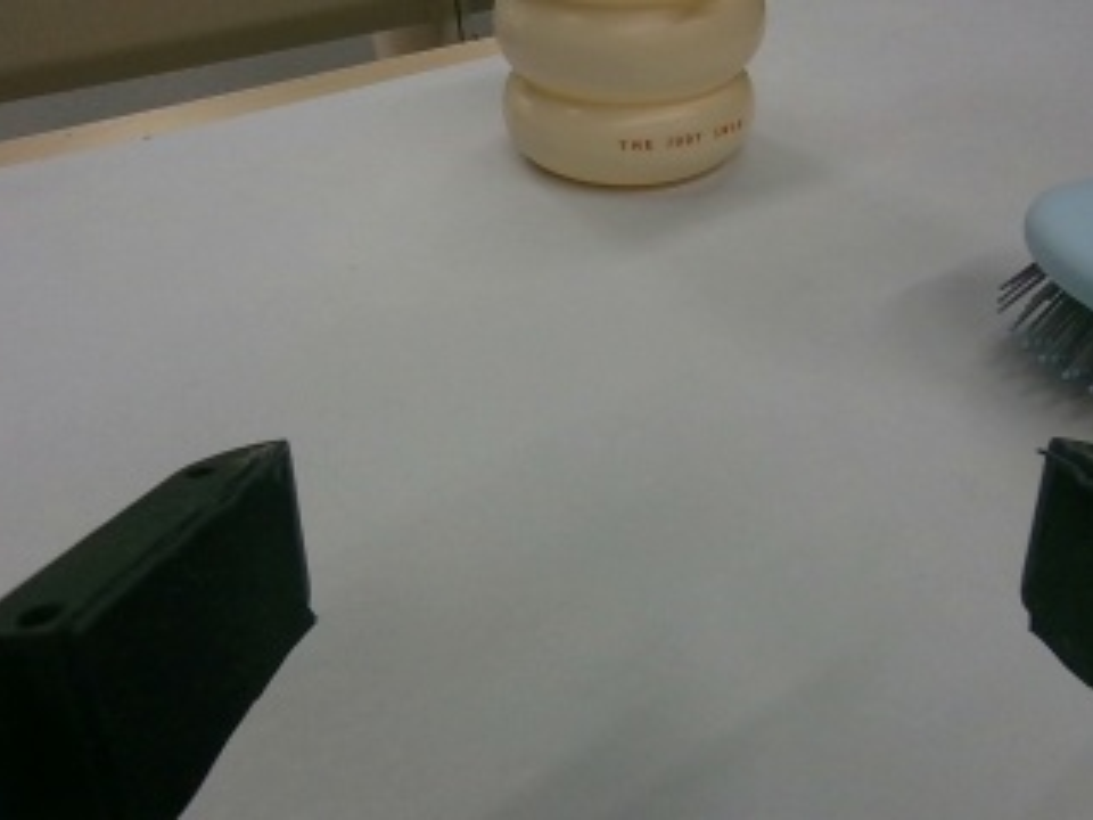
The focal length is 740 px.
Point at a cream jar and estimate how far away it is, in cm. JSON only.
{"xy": [626, 90], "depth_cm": 26.2}
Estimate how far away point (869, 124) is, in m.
0.338
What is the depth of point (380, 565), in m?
0.167
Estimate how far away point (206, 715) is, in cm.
7.2
